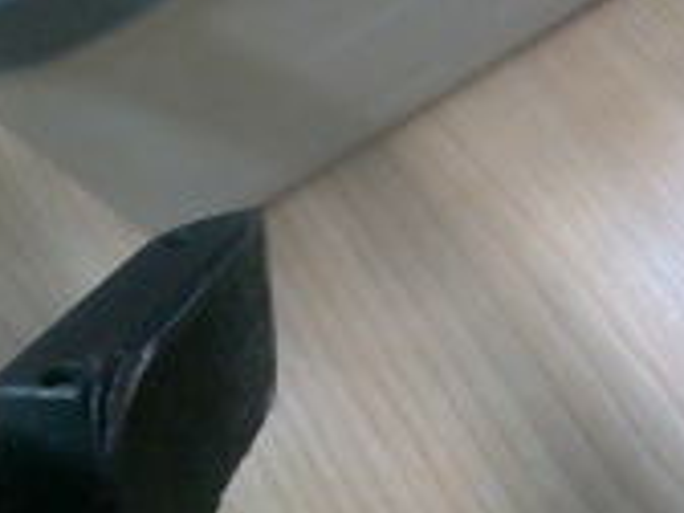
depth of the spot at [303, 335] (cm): 20.8
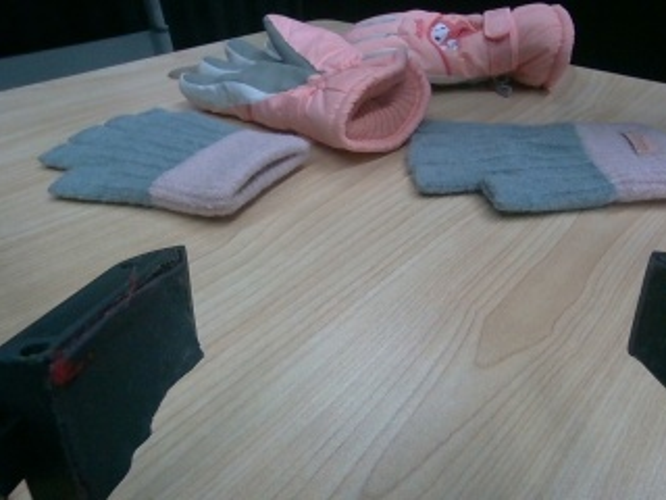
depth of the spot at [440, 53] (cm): 35.4
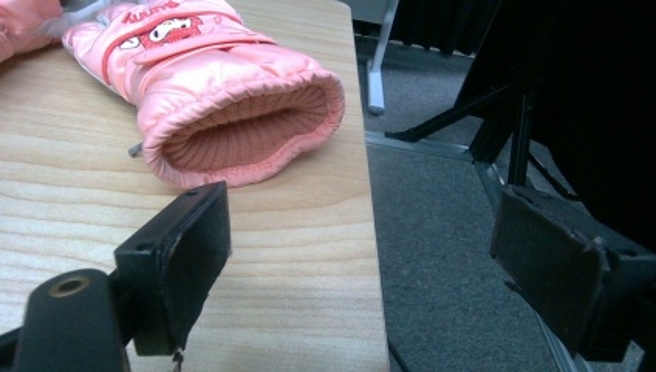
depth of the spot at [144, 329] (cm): 6.5
